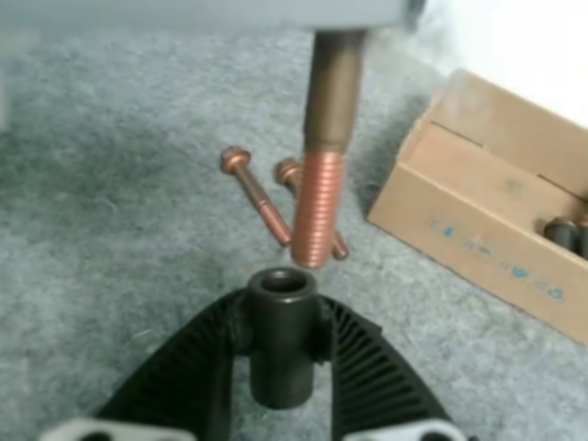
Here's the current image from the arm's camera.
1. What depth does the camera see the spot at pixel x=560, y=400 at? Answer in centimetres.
Around 21.7 centimeters
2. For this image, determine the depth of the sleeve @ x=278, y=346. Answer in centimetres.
Around 11.3 centimeters
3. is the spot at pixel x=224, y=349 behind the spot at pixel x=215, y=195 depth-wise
No
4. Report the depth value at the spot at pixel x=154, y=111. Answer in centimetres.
Around 29.9 centimeters
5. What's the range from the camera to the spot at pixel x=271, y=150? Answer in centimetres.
Around 29.9 centimeters
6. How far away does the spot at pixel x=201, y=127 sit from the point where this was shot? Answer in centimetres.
Around 29.8 centimeters
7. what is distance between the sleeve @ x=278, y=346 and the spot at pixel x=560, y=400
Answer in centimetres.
Around 18.8 centimeters
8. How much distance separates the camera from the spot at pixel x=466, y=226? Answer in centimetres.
Around 23.5 centimeters
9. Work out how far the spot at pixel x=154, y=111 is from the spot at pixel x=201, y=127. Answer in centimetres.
Around 3.4 centimeters
